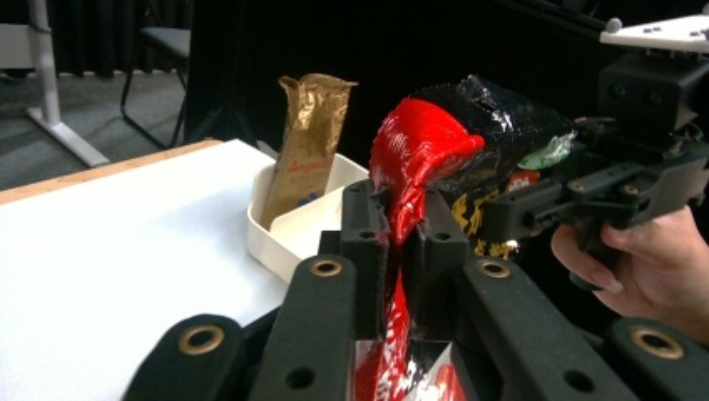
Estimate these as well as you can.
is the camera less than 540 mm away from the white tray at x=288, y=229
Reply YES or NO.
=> YES
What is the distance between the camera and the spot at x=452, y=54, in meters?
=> ~0.951 m
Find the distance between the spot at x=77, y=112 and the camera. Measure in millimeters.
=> ~1620 mm
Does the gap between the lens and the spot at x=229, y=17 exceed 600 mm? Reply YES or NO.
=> YES
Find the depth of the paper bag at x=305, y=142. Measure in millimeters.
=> ~348 mm
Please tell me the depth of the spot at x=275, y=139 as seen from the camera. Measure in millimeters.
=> ~1346 mm
